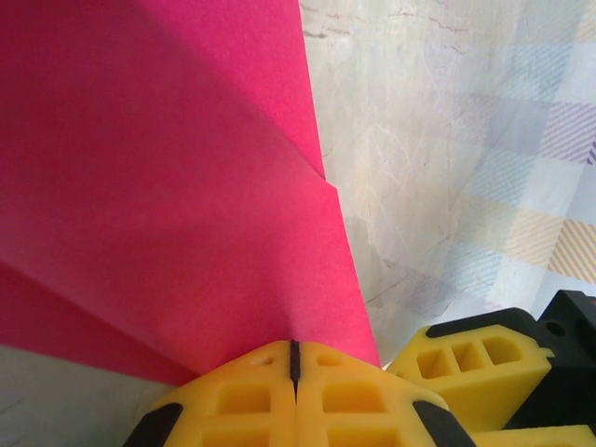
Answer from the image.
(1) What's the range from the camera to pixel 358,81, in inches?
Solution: 3.4 inches, roughly.
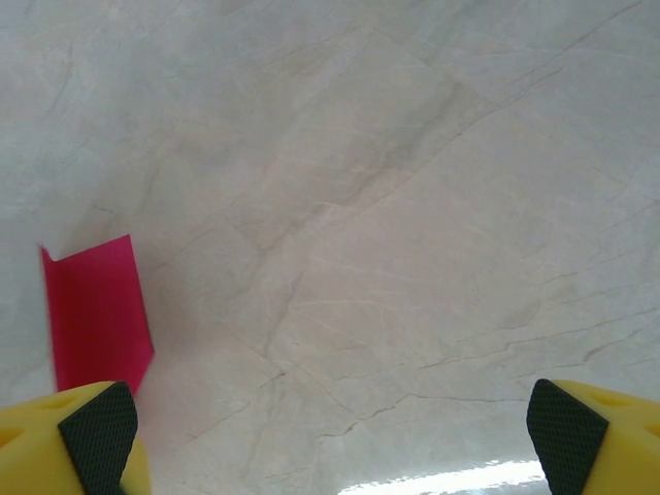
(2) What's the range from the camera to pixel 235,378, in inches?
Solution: 11.0 inches, roughly.
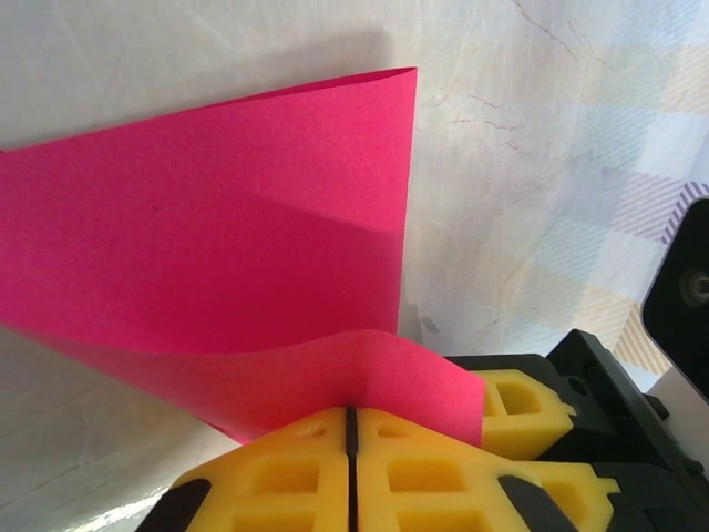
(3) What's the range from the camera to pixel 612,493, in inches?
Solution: 3.6 inches, roughly.
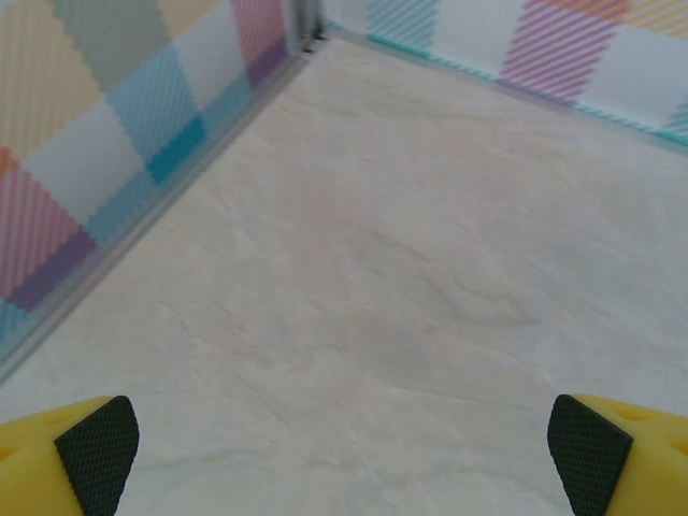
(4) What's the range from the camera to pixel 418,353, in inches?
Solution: 12.4 inches, roughly.
